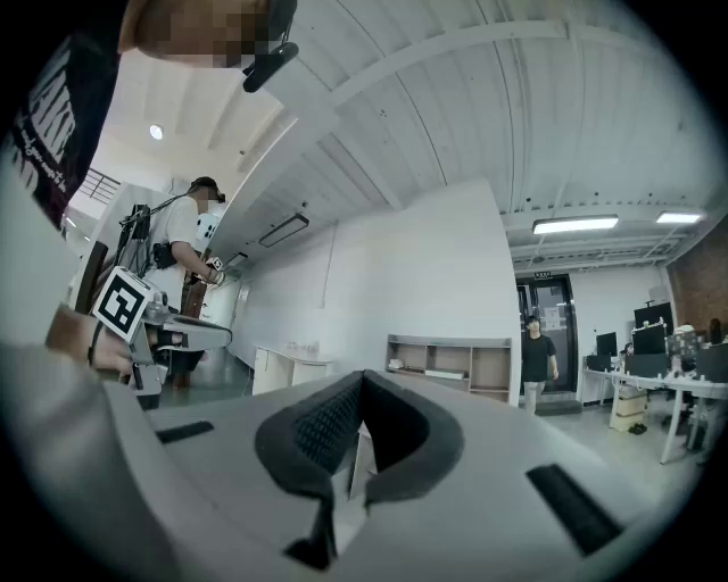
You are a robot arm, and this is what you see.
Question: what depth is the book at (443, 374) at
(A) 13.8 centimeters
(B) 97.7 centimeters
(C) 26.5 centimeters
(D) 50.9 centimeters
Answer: B

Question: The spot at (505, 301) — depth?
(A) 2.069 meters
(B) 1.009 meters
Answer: B

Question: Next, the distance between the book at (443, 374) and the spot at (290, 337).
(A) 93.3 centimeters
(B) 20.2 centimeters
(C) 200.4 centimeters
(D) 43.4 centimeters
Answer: C

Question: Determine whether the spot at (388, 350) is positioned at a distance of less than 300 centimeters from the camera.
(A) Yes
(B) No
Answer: A

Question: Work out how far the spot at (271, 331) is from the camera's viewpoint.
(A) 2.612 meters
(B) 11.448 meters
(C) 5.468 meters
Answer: A

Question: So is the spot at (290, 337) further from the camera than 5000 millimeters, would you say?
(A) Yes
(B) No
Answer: B

